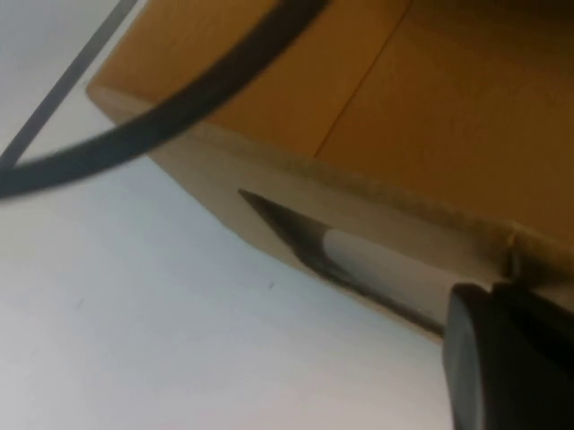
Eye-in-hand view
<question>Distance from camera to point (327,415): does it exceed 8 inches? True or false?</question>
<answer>true</answer>
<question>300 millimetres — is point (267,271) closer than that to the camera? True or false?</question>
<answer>false</answer>
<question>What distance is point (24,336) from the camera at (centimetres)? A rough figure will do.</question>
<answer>48 centimetres</answer>
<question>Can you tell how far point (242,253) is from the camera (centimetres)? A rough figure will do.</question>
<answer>46 centimetres</answer>
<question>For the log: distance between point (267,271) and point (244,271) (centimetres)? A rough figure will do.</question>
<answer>2 centimetres</answer>
